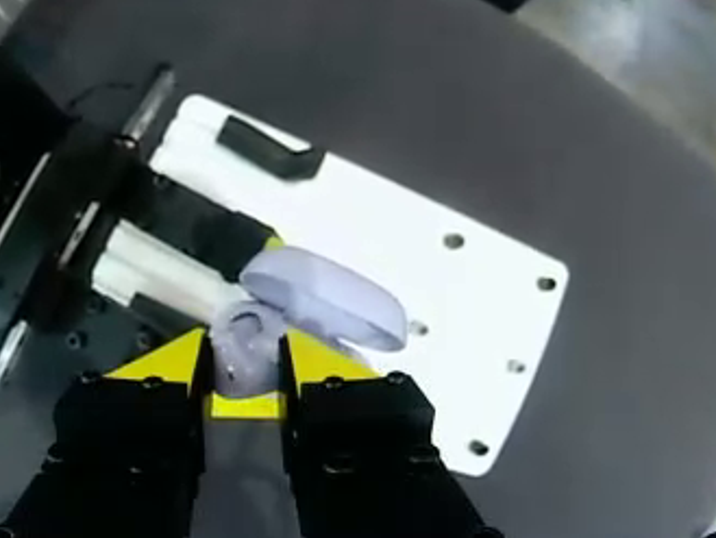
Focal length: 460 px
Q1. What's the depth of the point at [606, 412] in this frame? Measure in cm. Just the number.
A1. 32.0

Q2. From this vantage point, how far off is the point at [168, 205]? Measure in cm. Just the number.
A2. 13.6

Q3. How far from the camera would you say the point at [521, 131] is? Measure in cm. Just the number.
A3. 31.6

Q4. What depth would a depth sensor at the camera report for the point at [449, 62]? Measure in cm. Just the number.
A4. 30.8

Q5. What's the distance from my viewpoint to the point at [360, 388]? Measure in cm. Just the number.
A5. 9.4

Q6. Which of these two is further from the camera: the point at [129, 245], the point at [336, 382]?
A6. point at [129, 245]

